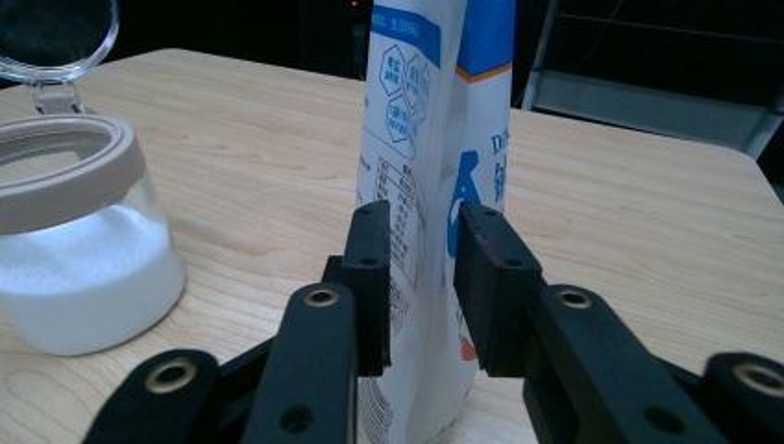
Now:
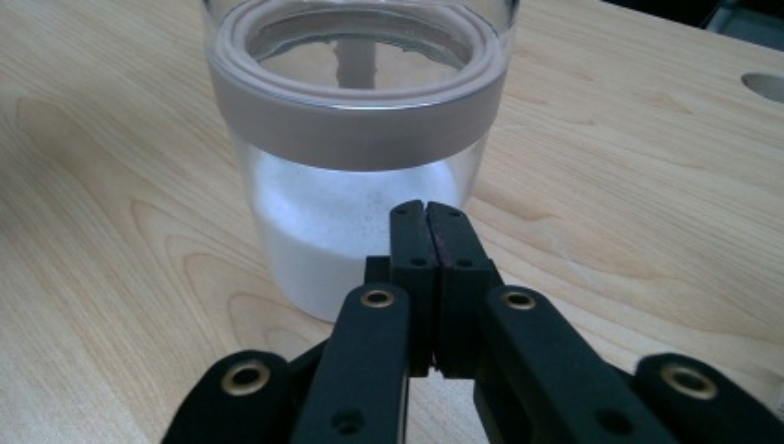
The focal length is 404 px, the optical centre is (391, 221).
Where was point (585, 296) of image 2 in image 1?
[282, 300]
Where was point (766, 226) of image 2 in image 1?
hidden
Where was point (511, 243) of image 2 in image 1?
[237, 273]
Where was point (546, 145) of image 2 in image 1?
[291, 199]
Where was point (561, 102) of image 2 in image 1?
[315, 165]
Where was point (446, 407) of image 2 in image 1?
hidden
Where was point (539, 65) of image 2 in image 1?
[308, 140]
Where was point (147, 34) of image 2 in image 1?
out of view
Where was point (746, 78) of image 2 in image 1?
hidden
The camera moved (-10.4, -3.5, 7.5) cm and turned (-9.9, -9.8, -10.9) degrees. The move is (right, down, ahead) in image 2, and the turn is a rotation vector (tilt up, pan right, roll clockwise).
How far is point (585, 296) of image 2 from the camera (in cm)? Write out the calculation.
Match in image 1: (282, 300)
Lens distortion: small
Corrected for the turn = (282, 300) rotated by (9.9, 9.8, 10.9) degrees = (349, 214)
Disparity in x = 349 - 585 = -236 px
Pixels from centre = 349 - 391 = -42 px
Depth = (focal length × move right - pixels from centre × move ahead) / disparity = (404 × (-10.4) - (-42) × 7.5) / (-236) = (-4201.6 - (-315)) / (-236) = -3886.6 / (-236) = 16.5 cm
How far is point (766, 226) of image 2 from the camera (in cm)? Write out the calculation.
Match in image 1: hidden, so can't triangulate
Depth ≈ 19.8 cm
